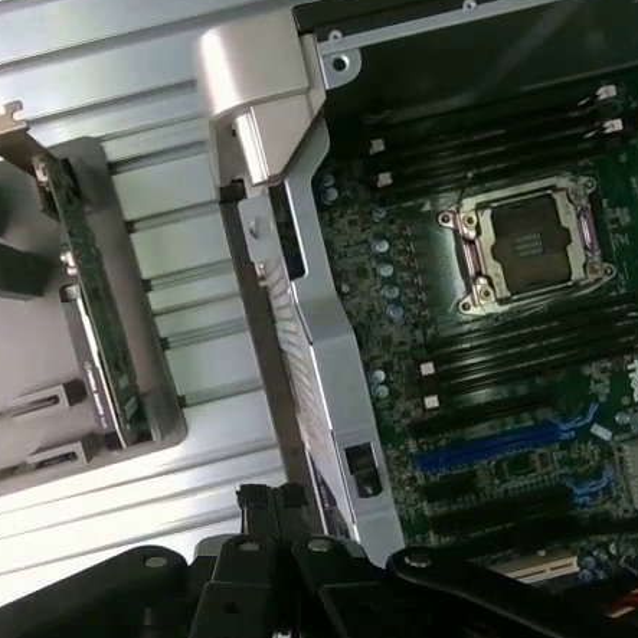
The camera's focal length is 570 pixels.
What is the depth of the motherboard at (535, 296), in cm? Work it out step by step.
Real size ~ 30.6 cm
Edge pixels: (504, 102), (582, 582)
Size in the image = sqrt((582 - 504)**2 + (582 - 102)**2) = 486 px
Depth = focal length * real size / size in the image = 570 * 30.6 / 486 = 35.9 cm
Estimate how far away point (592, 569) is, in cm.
35.4
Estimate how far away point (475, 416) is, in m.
0.356
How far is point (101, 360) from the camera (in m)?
0.289
